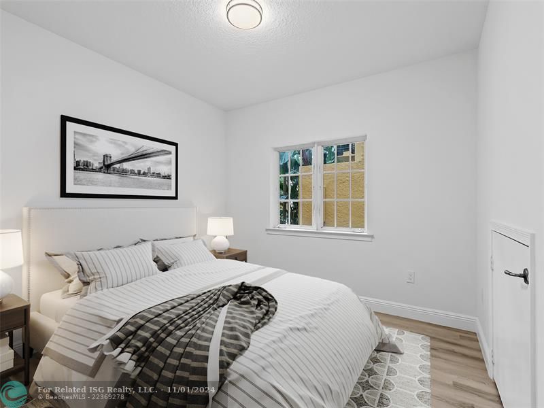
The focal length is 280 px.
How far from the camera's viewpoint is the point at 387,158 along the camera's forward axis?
10.3 feet

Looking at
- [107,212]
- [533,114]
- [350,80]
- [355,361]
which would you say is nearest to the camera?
[533,114]

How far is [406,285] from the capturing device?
3031 millimetres

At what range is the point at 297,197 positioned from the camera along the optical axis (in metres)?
3.92

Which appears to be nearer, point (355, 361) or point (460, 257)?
point (355, 361)

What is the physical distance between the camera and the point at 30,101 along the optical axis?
91.2 inches

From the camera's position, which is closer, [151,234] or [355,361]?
[355,361]

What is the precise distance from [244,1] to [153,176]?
2.06 meters

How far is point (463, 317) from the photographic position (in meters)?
2.74

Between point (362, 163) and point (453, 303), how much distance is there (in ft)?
5.70

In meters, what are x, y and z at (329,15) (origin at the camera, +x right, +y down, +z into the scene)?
(0.45, -1.47, 2.22)

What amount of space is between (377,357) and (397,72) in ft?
9.18

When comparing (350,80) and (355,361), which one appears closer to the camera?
(355,361)

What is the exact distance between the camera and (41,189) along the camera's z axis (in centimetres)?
239

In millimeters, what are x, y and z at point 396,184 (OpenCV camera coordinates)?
(1346, -210, 3090)

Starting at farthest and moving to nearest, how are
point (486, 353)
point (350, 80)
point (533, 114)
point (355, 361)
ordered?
point (350, 80) > point (486, 353) > point (355, 361) > point (533, 114)

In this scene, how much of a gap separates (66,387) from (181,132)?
112 inches

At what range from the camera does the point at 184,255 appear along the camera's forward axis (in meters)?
2.80

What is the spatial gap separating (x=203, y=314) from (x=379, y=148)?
2.56 meters

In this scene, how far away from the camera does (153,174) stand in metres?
3.29

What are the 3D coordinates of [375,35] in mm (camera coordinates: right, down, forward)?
(893, -1459, 2471)

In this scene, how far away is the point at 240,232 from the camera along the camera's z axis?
4.26 m

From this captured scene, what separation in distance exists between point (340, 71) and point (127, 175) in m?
2.56
